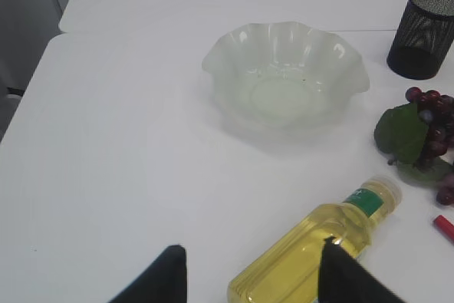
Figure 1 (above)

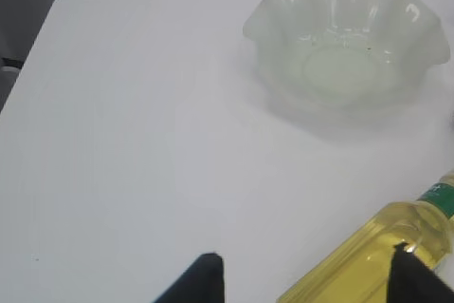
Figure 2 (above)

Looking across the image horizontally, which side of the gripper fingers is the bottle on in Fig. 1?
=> right
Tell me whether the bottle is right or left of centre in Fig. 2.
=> right
